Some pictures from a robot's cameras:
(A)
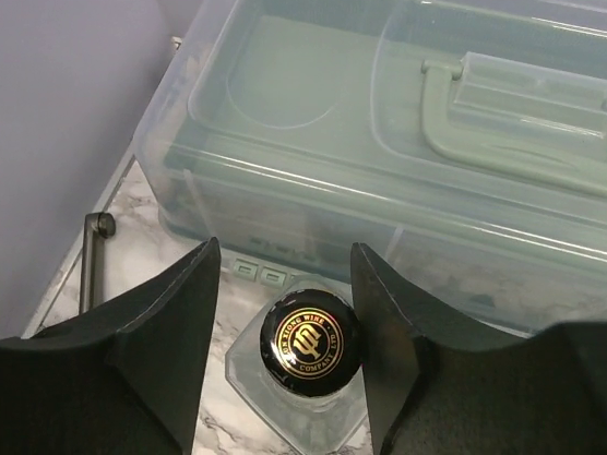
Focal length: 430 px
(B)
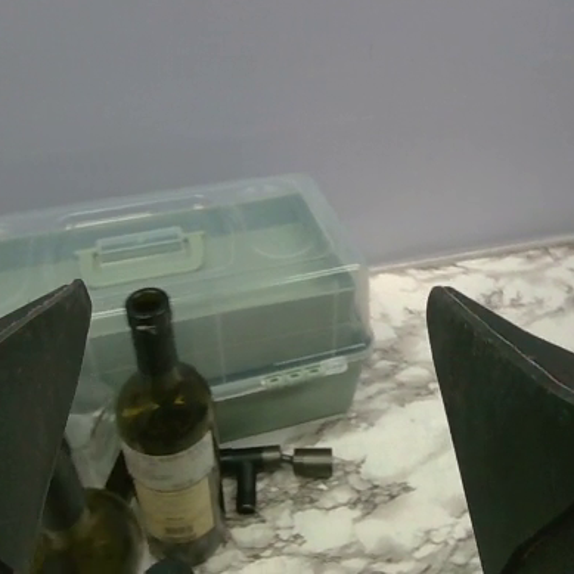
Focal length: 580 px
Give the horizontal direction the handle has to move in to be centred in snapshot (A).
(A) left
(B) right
A

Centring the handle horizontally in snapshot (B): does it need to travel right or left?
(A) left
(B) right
B

